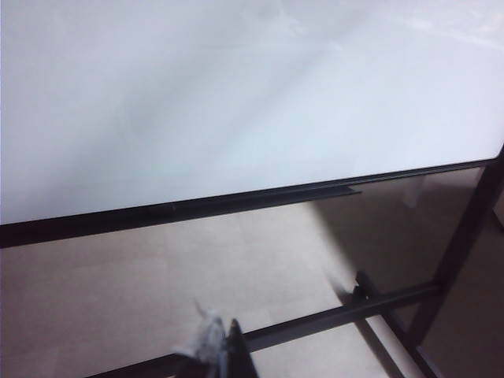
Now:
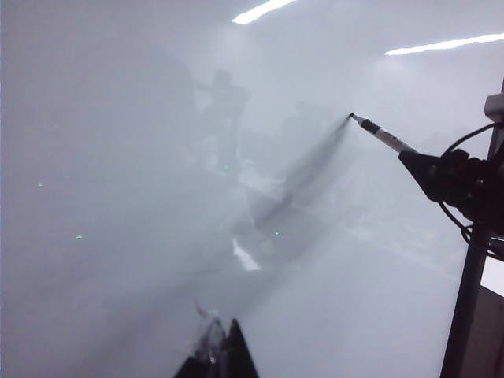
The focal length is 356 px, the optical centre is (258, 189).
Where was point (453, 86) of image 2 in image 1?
out of view
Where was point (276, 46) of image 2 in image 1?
out of view
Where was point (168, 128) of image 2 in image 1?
out of view
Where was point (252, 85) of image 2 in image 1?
out of view
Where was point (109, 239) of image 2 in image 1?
out of view
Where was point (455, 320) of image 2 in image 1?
out of view
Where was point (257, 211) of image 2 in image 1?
out of view
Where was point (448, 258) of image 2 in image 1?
out of view
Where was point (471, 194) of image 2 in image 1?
moved
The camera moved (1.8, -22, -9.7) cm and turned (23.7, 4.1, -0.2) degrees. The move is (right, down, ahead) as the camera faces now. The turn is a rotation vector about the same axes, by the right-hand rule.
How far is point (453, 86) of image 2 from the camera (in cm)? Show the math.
In image 1: out of view, so can't triangulate
Depth ≈ 60.1 cm
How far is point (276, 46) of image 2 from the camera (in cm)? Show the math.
In image 1: out of view, so can't triangulate
Depth ≈ 42.7 cm
